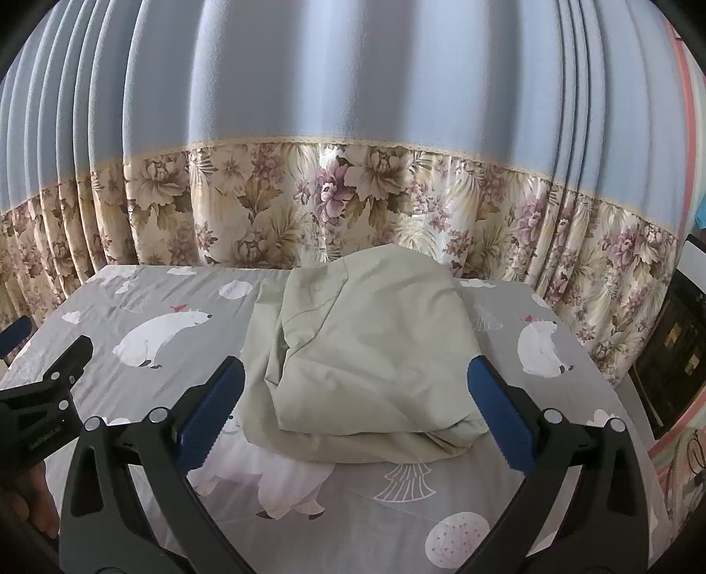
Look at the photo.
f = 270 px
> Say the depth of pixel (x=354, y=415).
About 7.8 in
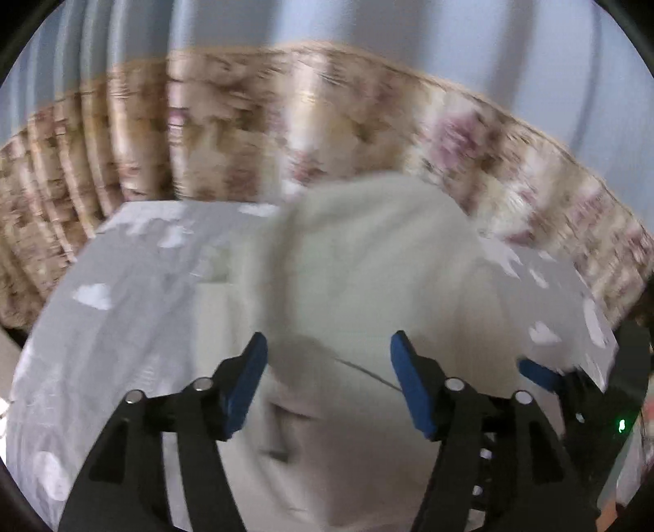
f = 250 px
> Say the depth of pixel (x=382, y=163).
About 17.8 in
